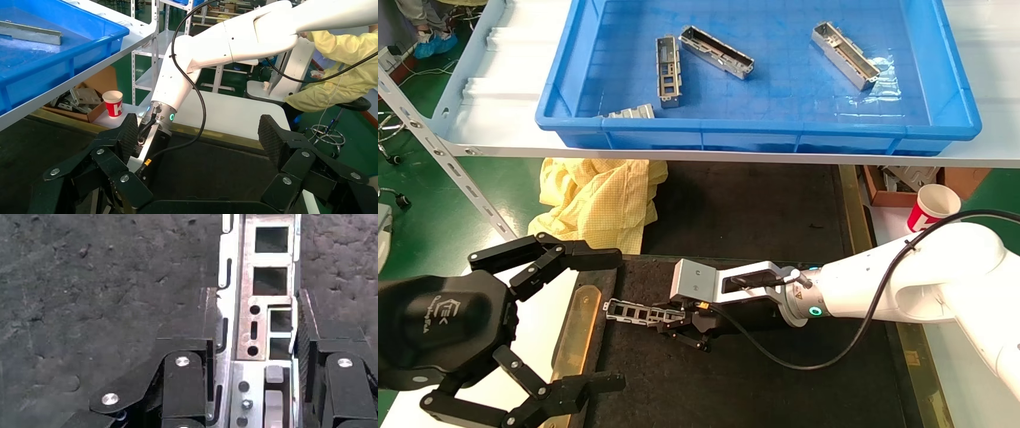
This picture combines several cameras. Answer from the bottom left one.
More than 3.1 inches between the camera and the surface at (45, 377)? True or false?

true

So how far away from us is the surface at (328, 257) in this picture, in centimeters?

The depth is 20.6 centimeters.

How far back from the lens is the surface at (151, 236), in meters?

Depth: 0.205 meters.

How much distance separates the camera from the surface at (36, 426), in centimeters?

It's about 17.2 centimeters away.

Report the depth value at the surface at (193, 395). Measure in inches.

The surface at (193, 395) sits about 4.1 inches away.

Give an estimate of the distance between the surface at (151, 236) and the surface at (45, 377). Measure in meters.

approx 0.074 meters

